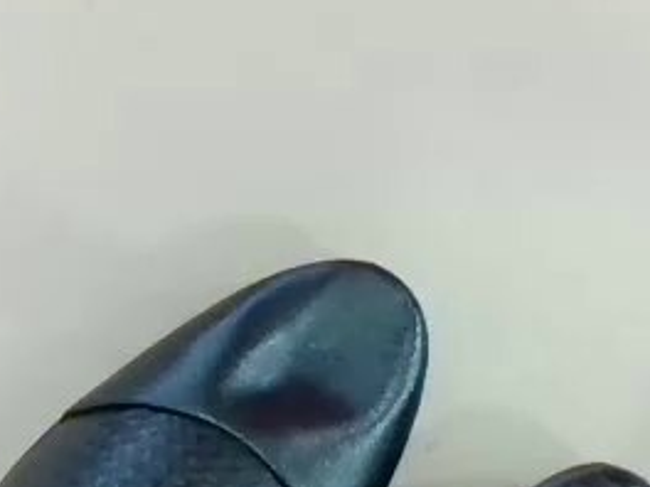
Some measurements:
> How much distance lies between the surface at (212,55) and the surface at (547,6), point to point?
Around 119 mm, point to point.
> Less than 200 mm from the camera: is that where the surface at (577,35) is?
nope
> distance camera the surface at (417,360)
About 236 mm.
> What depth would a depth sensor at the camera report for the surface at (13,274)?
256 mm from the camera.
